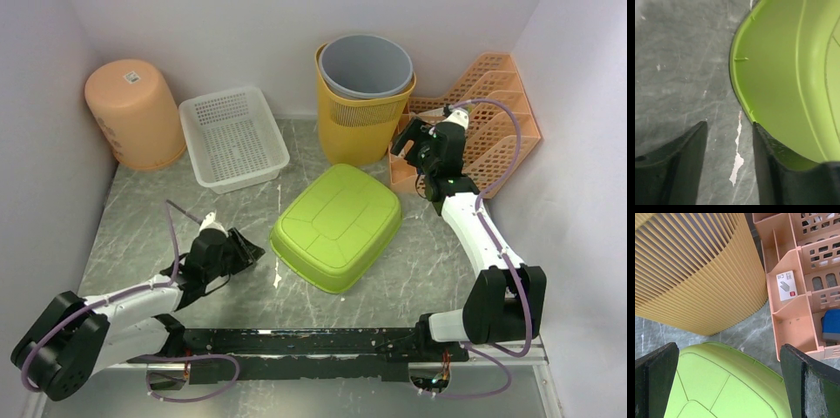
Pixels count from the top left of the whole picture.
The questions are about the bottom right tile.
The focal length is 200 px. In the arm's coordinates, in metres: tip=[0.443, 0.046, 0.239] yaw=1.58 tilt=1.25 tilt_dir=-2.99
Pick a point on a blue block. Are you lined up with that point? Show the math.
Blue block: at (837, 326)
Spot straight below the gripper: (784, 376)
Error right in the image ≈ 0.094 m
Error up in the image ≈ 0.071 m
Image right, in the arm's axes = (cos(yaw), sin(yaw)) = (cos(1.58), sin(1.58)) = (-0.009, 1.000)
Image up, in the arm's axes = (-sin(yaw), cos(yaw)) = (-1.000, -0.009)
Move = error right × image right + error up × image up = 0.094 × (-0.009, 1.000) + 0.071 × (-1.000, -0.009) = (-0.072, 0.093) m
Goal = tip + move = (0.443, 0.046) + (-0.072, 0.093) = (0.371, 0.139) m
Distance to move = √((-0.072)² + 0.093²) = 0.118 m
Lined up (within 0.02 m)? 0.118 ≥ 0.02, so no
